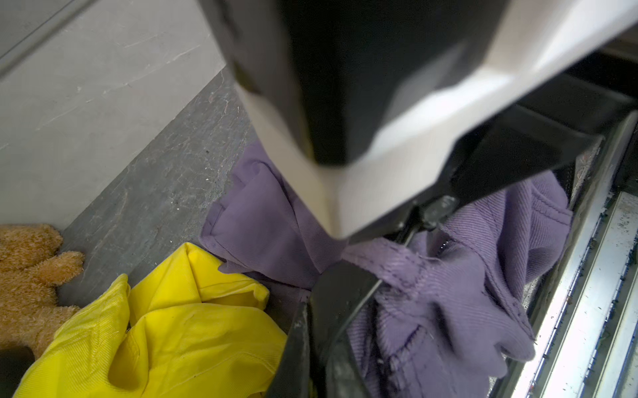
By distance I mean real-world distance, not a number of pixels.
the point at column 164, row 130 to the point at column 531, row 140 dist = 64.5 centimeters
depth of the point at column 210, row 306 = 28.3 centimeters
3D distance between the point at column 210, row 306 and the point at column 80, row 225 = 41.6 centimeters
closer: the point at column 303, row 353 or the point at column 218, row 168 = The point at column 303, row 353
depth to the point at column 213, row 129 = 48.6 centimeters
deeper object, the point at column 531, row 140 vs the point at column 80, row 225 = The point at column 80, row 225
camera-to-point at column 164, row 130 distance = 53.1 centimeters
